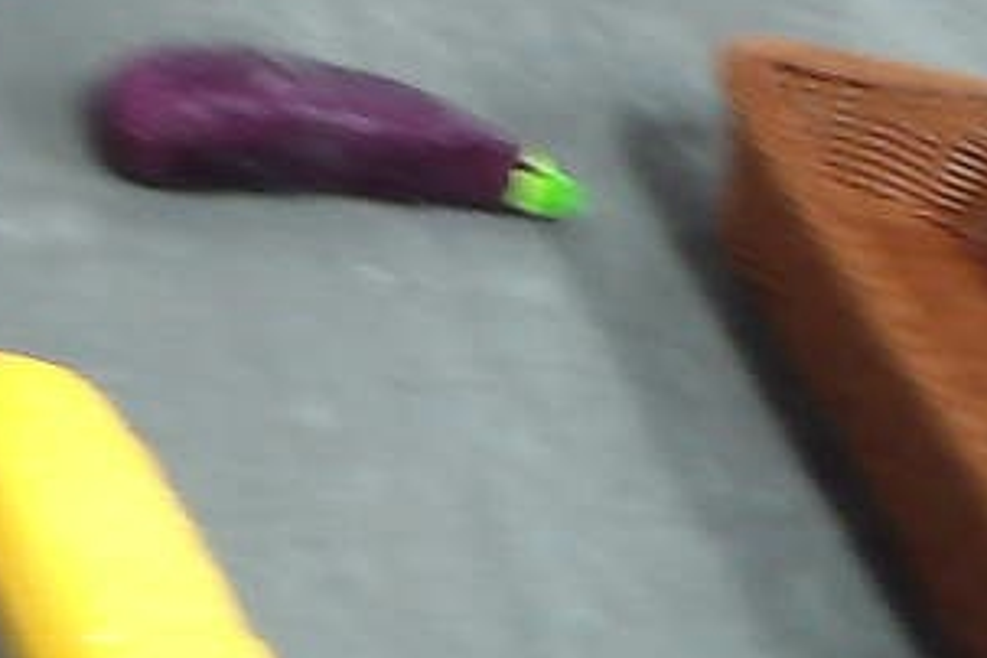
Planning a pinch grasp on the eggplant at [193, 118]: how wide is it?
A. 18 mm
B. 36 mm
B
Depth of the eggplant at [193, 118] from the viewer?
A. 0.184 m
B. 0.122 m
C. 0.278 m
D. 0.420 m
D
